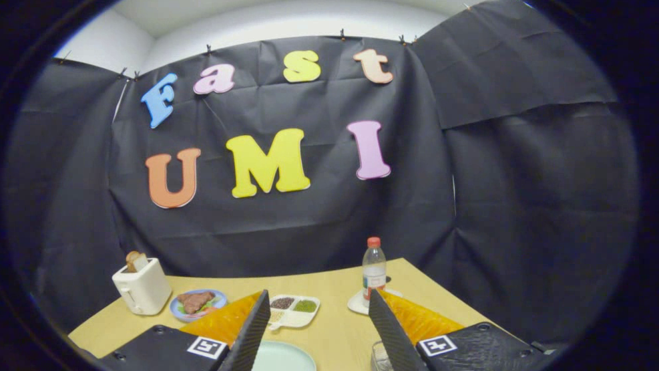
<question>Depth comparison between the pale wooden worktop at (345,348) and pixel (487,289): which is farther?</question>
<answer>pixel (487,289)</answer>
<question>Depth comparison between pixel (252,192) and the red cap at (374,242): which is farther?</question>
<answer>pixel (252,192)</answer>
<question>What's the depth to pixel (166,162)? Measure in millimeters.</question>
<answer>764 mm</answer>
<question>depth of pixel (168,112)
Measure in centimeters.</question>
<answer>75.3 cm</answer>
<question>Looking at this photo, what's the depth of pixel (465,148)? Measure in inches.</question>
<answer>32.4 in</answer>
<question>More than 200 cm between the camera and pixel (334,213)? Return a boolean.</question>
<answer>false</answer>
